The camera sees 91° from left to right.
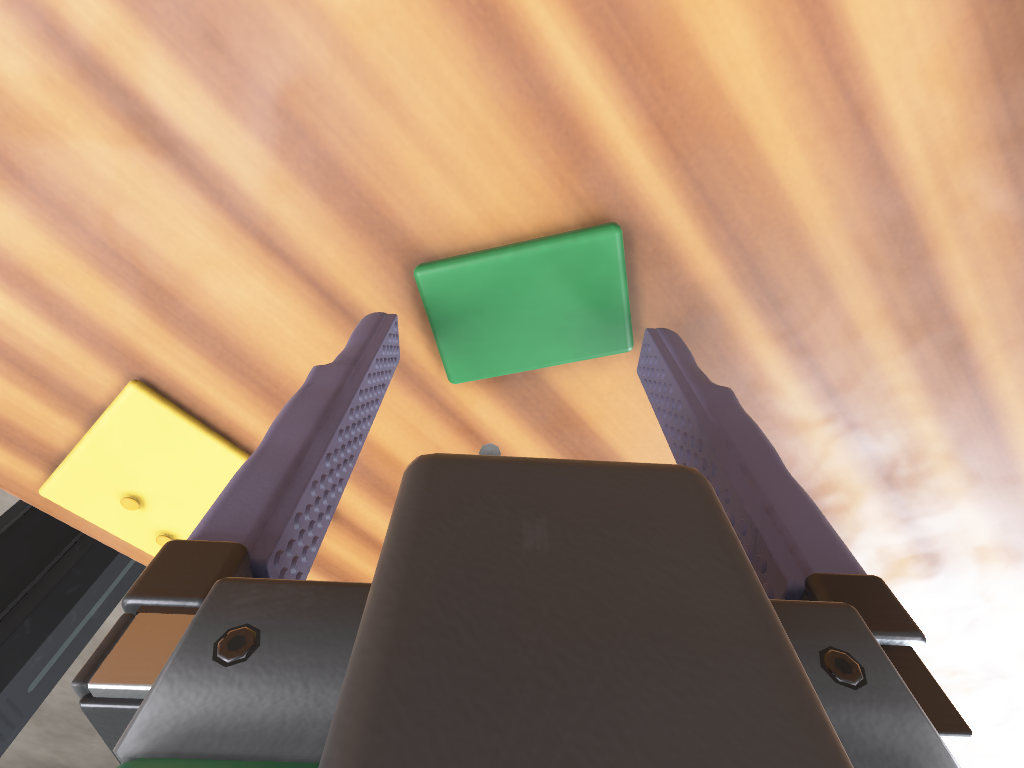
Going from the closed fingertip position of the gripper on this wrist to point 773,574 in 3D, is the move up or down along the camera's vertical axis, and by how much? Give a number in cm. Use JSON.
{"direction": "down", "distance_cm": 4.5}

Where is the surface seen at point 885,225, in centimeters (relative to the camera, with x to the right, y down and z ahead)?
(12.6, -5.3, 16.8)

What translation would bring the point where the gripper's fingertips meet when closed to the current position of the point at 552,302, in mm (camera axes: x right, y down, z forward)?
(11, -15, 6)

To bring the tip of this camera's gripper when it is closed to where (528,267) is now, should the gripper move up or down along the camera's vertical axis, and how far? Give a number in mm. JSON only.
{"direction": "up", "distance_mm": 26}

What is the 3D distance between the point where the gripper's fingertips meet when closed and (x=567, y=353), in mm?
24

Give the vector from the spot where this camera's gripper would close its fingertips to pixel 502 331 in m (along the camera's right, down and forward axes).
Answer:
(-0.006, -0.005, 0.012)

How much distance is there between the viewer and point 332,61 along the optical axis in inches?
5.72

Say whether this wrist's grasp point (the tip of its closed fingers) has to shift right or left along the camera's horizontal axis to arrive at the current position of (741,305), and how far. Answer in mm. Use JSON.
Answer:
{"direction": "right", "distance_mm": 81}

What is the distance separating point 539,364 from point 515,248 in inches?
1.74

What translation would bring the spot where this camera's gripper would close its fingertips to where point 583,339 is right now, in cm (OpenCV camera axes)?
(2.3, -0.2, 1.4)

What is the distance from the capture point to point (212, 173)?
0.529ft

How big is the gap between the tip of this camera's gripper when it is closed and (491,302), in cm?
1.9

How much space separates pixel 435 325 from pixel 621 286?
0.219ft

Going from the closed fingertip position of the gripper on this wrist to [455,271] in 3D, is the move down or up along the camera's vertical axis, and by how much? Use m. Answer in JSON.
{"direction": "up", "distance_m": 0.024}

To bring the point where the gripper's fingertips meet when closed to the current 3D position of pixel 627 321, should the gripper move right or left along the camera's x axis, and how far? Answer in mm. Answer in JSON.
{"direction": "right", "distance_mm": 38}

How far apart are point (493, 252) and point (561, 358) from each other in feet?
0.15

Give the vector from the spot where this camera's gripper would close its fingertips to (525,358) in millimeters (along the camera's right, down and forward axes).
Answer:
(2, 4, 18)

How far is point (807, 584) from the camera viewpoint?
3.09 inches

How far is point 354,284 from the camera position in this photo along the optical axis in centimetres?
18.0

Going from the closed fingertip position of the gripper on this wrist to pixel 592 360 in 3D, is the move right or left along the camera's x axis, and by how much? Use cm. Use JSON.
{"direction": "right", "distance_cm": 2.9}
